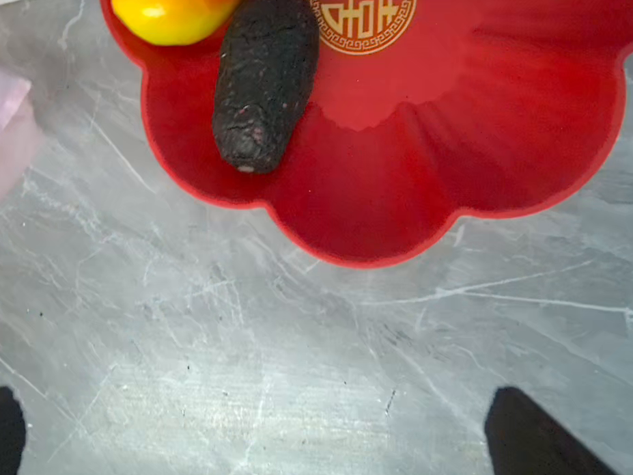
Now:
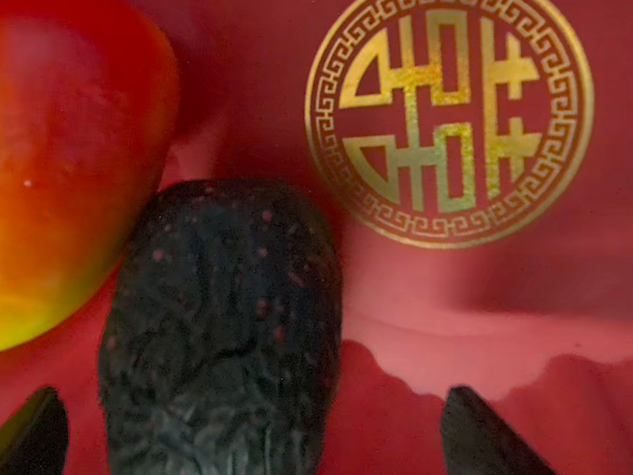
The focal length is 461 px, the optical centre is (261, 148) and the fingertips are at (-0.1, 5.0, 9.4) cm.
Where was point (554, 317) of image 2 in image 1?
[398, 84]
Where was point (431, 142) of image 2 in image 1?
[357, 7]
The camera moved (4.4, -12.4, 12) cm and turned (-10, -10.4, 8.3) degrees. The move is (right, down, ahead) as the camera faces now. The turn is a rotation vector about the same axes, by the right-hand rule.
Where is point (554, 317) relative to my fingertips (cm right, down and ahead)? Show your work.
In image 1: (398, 84)
Lens distortion: small
With the camera's turn undone = (398, 84) rotated by (10, 10.4, -8.3) degrees = (486, -38)
Disparity in y = -38 - 317 = -355 px
Pixels from centre = -38 - 148 = -186 px
Depth = (focal length × move down - pixels from centre × move ahead) / disparity = (461 × (-12.4) - (-186) × 12) / (-355) = (-5716.4 - (-2232)) / (-355) = -3484.4 / (-355) = 9.8 cm
Right of the camera ≈ 6.3 cm
Down from the camera ≈ 3.4 cm
Offset = (right, down, depth) - fingertips = (6.3, 3.4, 9.8) - (-0.1, 5.0, 9.4) = (6.4, -1.6, 0.4) cm
Between the fingers? no
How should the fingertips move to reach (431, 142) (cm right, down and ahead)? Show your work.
In image 1: (357, 7)
Lens distortion: small
With the camera's turn undone = (357, 7) rotated by (10, 10.4, -8.3) degrees = (429, -119)
Disparity in y = -119 - 142 = -261 px
Pixels from centre = -119 - 148 = -267 px
Depth = (focal length × move down - pixels from centre × move ahead) / disparity = (461 × (-12.4) - (-267) × 12) / (-261) = (-5716.4 - (-3204)) / (-261) = -2512.4 / (-261) = 9.6 cm
Right of the camera = (x - centre x) × depth / focal length = (431 - 261) × 9.6 / 461 = 3.5 cm
Down from the camera = (y - centre y) × depth / focal length = (142 - 148) × 9.6 / 461 = -0.1 cm
Offset = (right, down, depth) - fingertips = (3.5, -0.1, 9.6) - (-0.1, 5.0, 9.4) = (3.6, -5.1, 0.2) cm
Between the fingers? no
